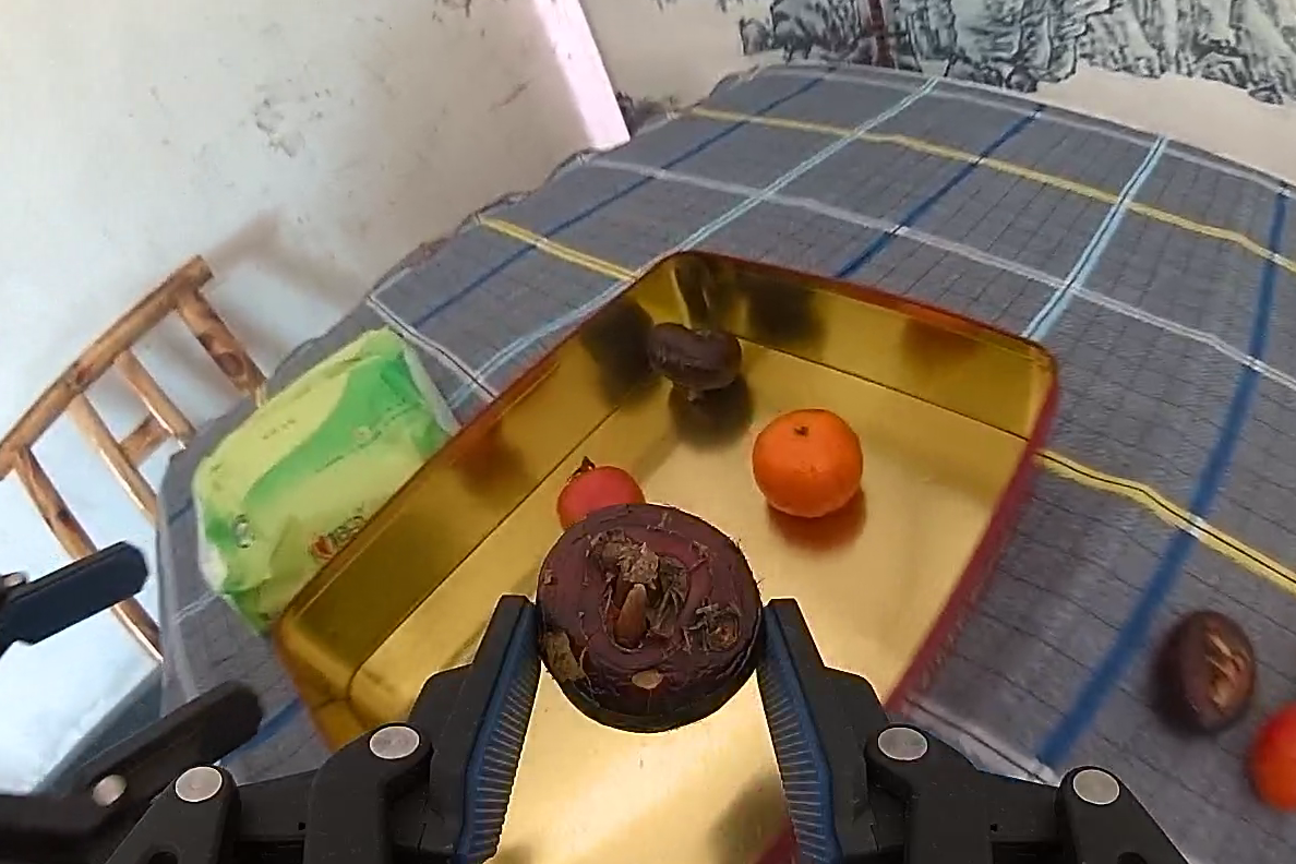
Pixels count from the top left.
the dark chestnut located at (650, 603) width estimate:
3.6 centimeters
estimated depth of the red tomato located at (596, 484):
23.6 centimeters
